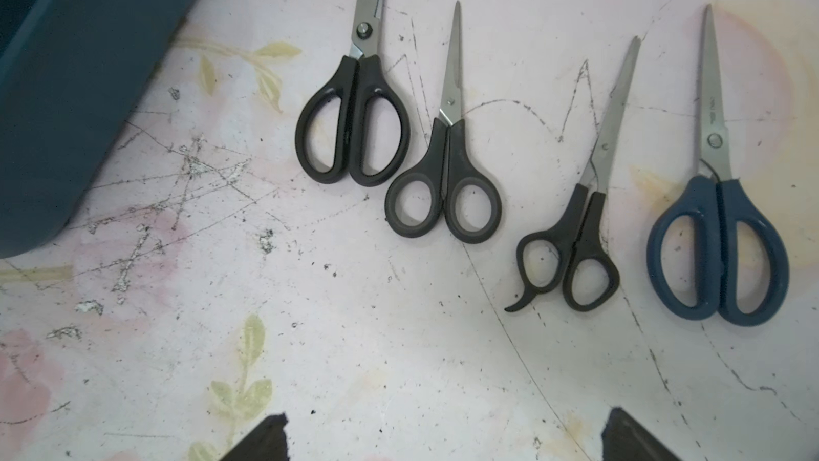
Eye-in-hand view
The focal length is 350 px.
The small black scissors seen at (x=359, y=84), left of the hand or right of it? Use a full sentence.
Compared with the jaws, the small black scissors seen at (x=359, y=84) is off to the left.
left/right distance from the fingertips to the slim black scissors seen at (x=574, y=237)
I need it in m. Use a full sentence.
The left-right offset of the slim black scissors seen at (x=574, y=237) with respect to the end effector is 0.069 m right.
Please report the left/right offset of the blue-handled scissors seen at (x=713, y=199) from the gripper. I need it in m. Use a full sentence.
The sideways correction needed to align the end effector with the blue-handled scissors seen at (x=713, y=199) is 0.141 m right.
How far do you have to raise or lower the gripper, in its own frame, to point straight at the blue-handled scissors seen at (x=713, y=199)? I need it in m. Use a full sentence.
The up/down offset of the blue-handled scissors seen at (x=713, y=199) from the tool axis, in the gripper frame, is 0.024 m up.
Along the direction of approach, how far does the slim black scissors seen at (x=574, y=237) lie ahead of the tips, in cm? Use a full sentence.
The forward distance from the fingertips along the gripper's pointing direction to the slim black scissors seen at (x=574, y=237) is 10.2 cm.
